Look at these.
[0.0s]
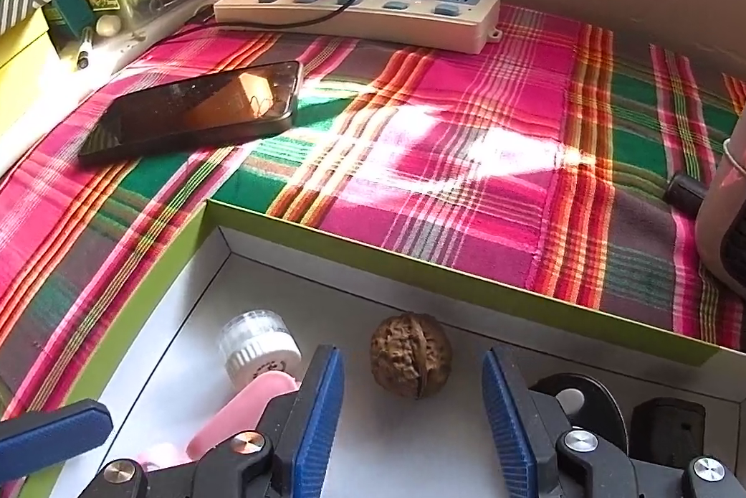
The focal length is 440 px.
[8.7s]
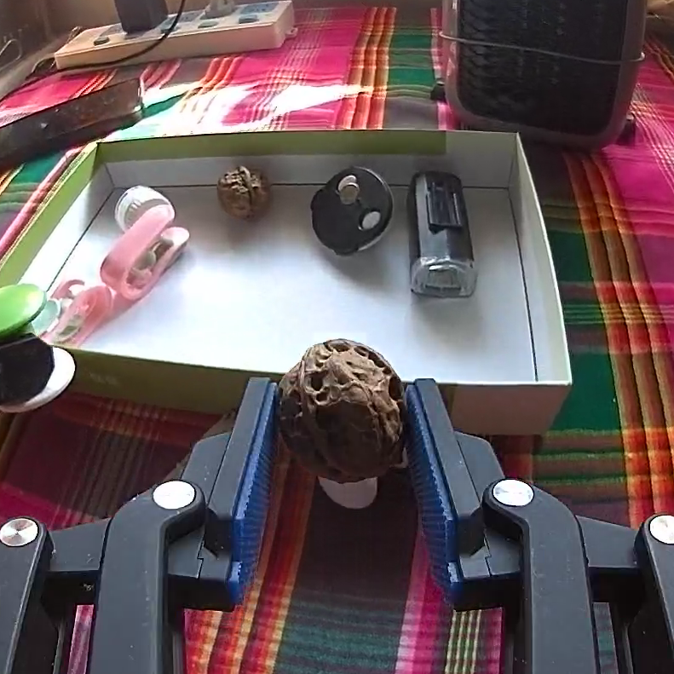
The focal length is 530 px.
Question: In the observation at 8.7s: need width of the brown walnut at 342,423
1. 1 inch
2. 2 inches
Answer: 1. 1 inch

